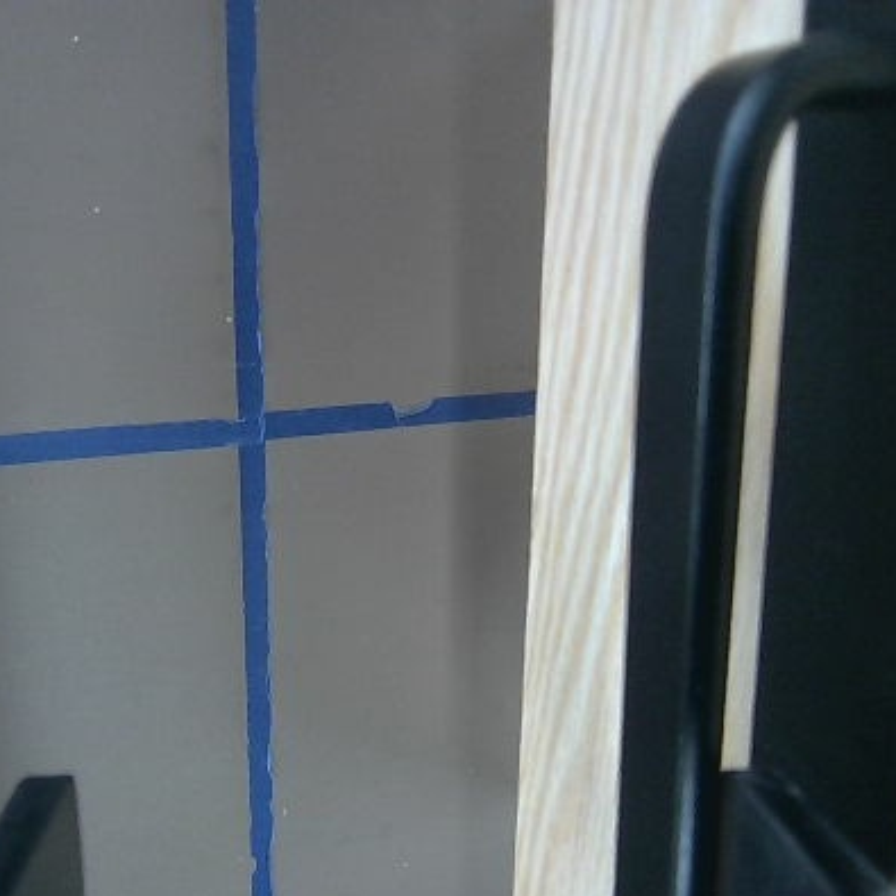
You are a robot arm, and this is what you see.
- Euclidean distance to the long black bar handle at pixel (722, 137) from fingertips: 9.9 cm.
